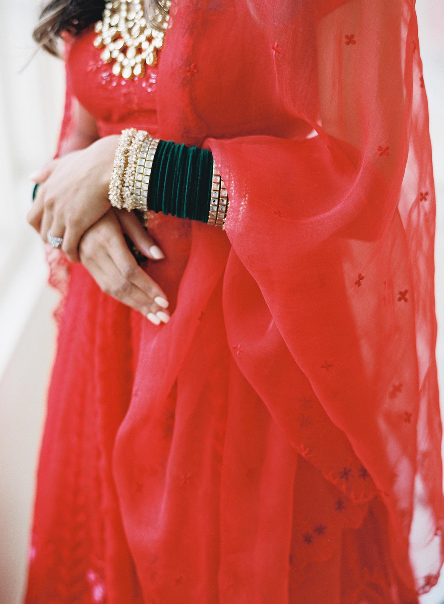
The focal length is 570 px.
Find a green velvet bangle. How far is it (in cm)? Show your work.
Location: (181, 181)
Edge pixels: (172, 140), (186, 217)
Size in the image = √((186 − 172)² + (217 − 140)²) = 78 px
Actual size ≈ 6.7 cm
Distance from the camera = focal length × actual size / size in the image = 570 × 6.7 / 78 = 49.0 cm
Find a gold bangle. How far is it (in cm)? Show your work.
Location: (120, 168)
Edge pixels: (113, 206), (127, 128)
Size in the image = √((127 − 113)² + (206 − 128)²) = 79 px
Actual size ≈ 7.0 cm
Distance from the camera = focal length × actual size / size in the image = 570 × 7.0 / 79 = 50.5 cm
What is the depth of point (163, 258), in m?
0.540
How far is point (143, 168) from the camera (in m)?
0.492
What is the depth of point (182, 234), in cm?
53.0
